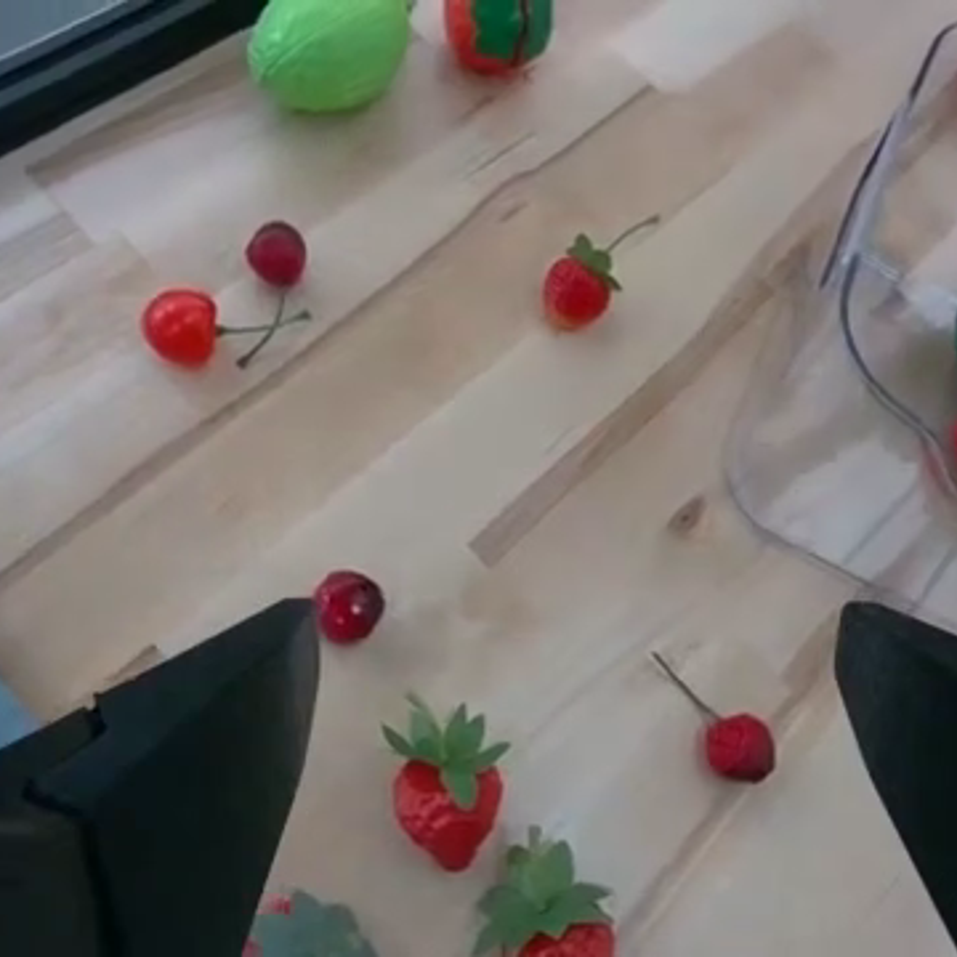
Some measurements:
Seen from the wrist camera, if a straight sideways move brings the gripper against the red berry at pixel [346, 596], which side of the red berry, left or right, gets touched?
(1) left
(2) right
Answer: 2
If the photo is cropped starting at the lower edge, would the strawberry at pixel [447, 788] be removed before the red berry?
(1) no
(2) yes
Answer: 2
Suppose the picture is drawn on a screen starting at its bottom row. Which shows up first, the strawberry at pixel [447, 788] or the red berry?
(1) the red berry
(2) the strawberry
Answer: 2
